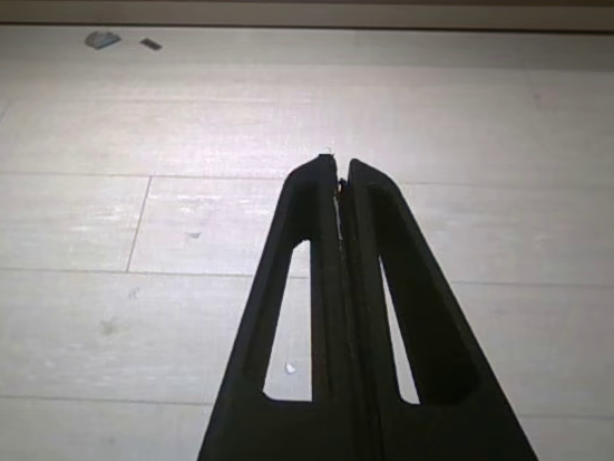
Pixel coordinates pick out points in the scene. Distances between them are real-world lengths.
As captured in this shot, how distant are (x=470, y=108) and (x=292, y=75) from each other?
31.6 centimetres

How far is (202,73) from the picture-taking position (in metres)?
1.286

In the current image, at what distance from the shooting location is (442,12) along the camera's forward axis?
1.375 m

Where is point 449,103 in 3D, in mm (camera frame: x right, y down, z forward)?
(245, -219, 1247)

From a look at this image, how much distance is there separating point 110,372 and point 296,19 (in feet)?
2.655

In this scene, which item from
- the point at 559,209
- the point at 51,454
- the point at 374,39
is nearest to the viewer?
the point at 51,454

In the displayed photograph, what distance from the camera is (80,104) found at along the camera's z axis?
1213 mm

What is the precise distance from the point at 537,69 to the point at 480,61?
0.333 feet

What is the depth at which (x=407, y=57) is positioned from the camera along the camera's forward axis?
52.64 inches

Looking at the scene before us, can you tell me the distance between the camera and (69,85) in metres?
1.253

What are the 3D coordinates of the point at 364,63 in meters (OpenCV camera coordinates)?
(0.107, -0.307, 1.322)

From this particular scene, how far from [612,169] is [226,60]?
26.78 inches

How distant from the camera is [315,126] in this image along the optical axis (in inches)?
46.94

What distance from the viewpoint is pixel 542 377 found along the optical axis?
871 millimetres

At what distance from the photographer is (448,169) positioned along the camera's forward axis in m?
1.125

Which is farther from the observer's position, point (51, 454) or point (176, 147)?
point (176, 147)

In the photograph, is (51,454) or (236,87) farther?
(236,87)

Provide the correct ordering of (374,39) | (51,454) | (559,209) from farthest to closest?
(374,39) → (559,209) → (51,454)

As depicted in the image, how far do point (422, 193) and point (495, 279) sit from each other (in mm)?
179

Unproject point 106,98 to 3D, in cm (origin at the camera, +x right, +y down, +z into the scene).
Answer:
(-34.3, -22.7, 122.5)

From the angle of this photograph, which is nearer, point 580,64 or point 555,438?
point 555,438

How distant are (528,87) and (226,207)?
59.7cm

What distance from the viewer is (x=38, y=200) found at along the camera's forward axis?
1053mm
